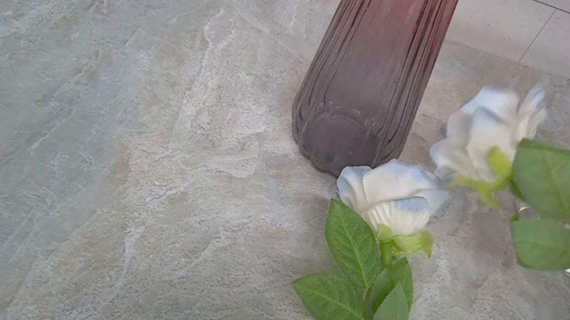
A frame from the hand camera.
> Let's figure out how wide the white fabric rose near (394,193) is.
Looks like 6.2 centimeters.
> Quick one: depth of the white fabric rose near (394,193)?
Roughly 26.1 centimeters from the viewpoint.
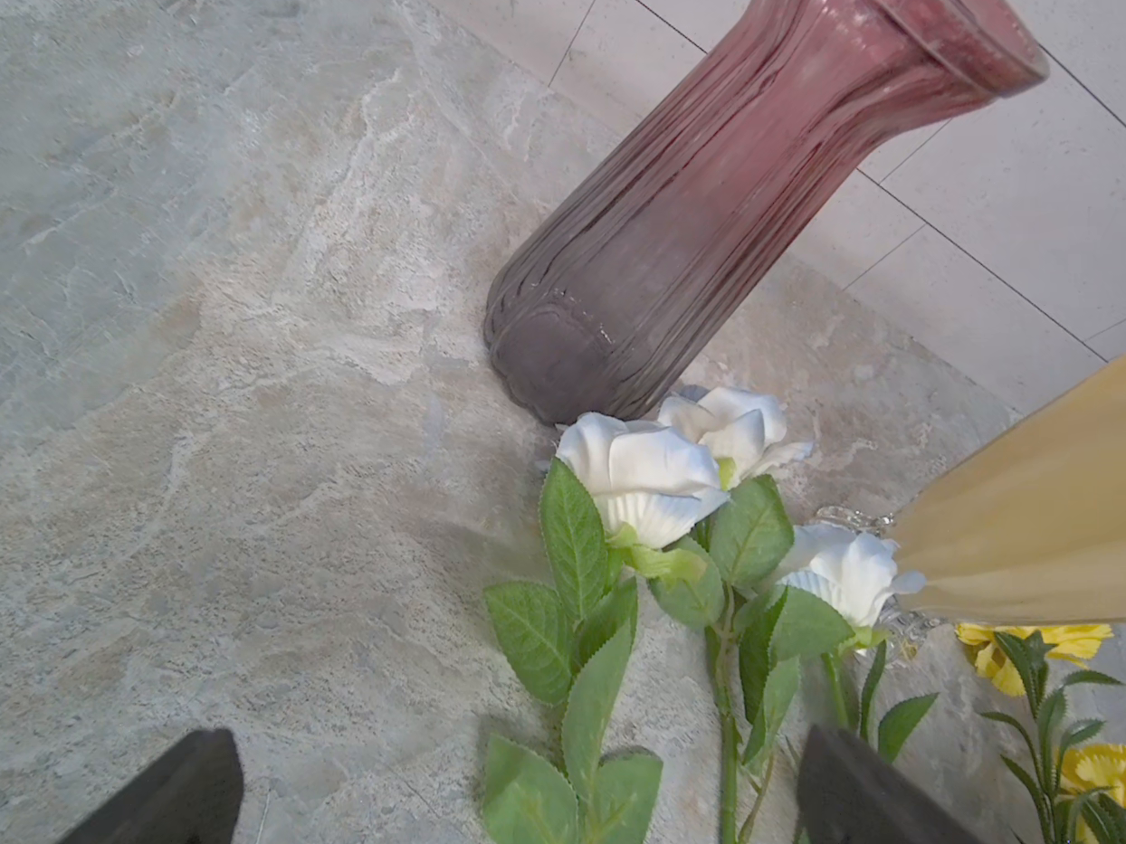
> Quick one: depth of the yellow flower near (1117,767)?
Roughly 33.3 centimeters from the viewpoint.
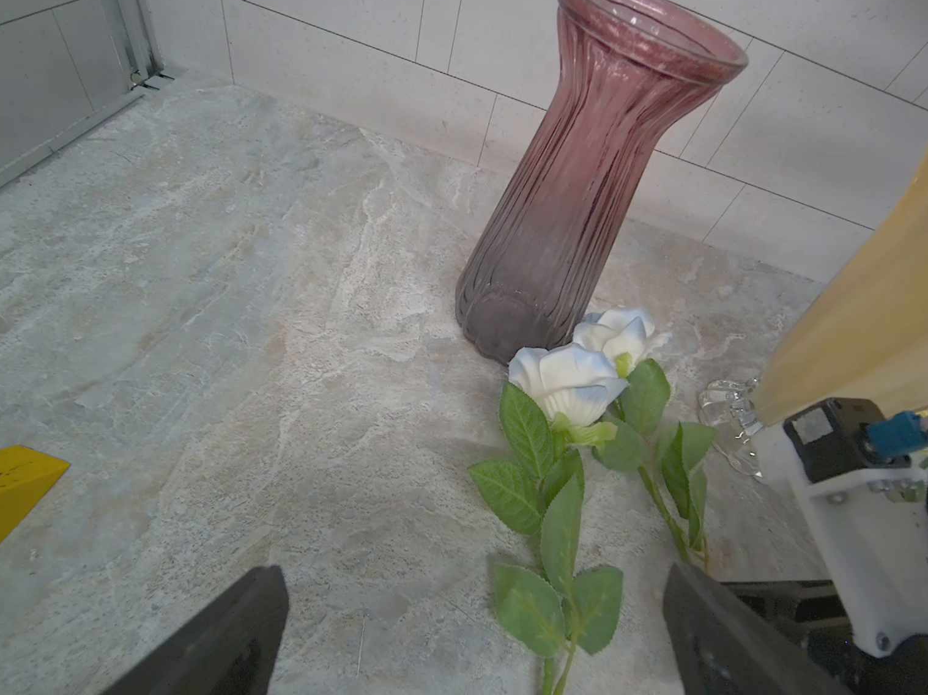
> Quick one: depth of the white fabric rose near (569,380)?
Roughly 26.4 centimeters from the viewpoint.
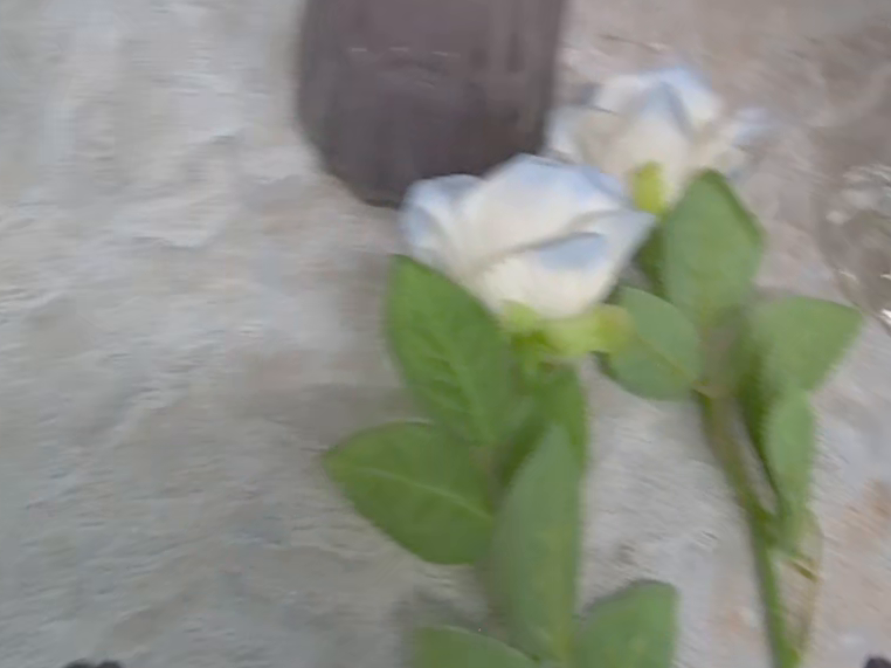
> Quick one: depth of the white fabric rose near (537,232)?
Roughly 24.4 centimeters from the viewpoint.
